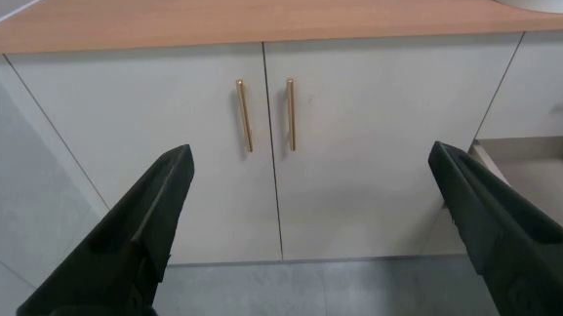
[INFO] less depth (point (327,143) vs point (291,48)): Point (291,48)
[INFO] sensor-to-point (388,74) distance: 20.3 inches
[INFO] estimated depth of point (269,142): 23.9 inches
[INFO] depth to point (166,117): 22.0 inches
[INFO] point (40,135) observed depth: 22.8 inches
